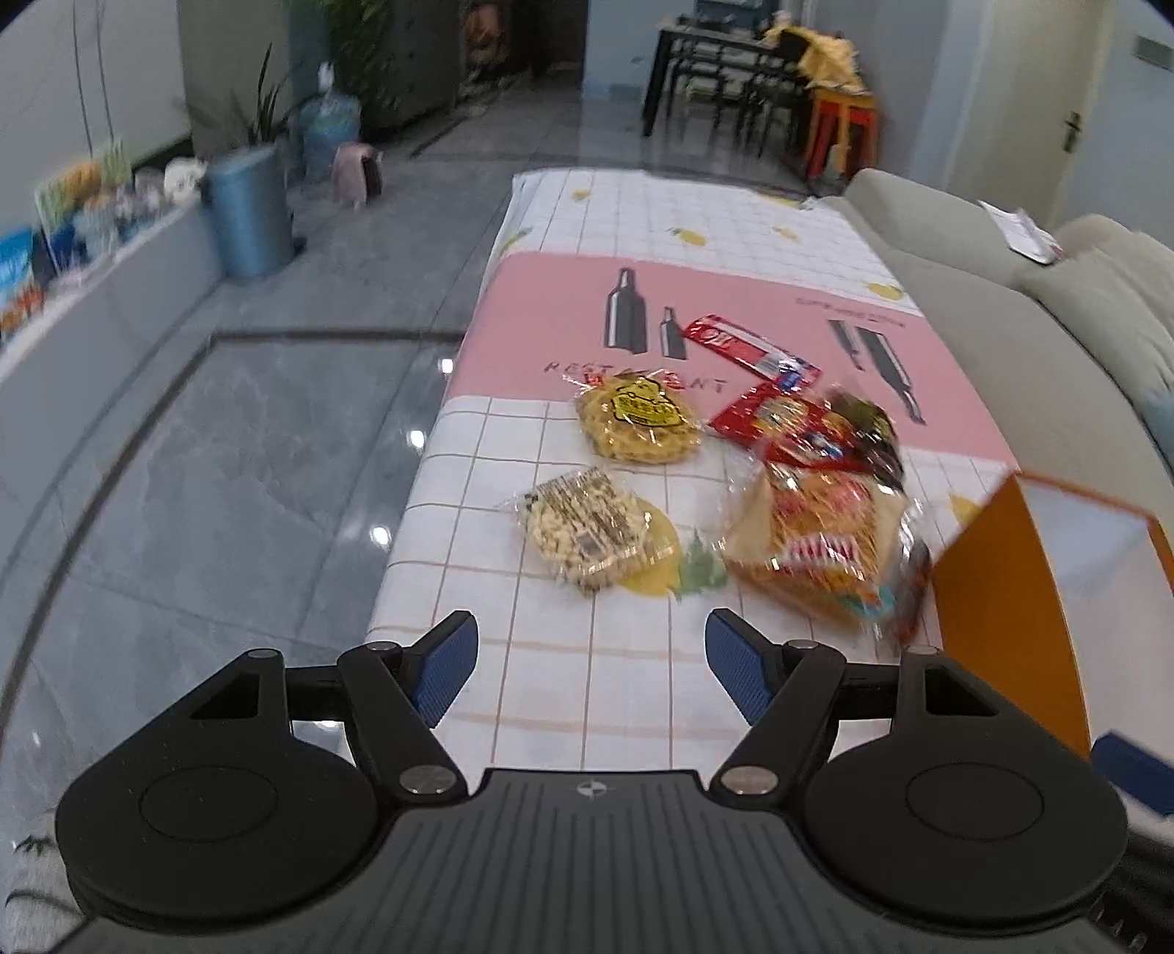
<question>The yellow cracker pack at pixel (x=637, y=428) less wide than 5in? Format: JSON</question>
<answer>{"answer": true}</answer>
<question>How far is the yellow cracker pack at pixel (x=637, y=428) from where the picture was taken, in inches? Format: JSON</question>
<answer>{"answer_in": 15.5}</answer>
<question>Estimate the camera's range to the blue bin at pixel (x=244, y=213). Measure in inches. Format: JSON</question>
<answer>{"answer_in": 47.0}</answer>
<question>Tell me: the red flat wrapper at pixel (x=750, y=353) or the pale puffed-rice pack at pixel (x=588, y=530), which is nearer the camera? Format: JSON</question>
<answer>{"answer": "pale puffed-rice pack"}</answer>
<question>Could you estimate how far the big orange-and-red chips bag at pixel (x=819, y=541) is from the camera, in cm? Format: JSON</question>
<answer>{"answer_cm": 29.6}</answer>
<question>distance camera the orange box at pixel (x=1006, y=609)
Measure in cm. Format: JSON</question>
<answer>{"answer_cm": 25.4}</answer>
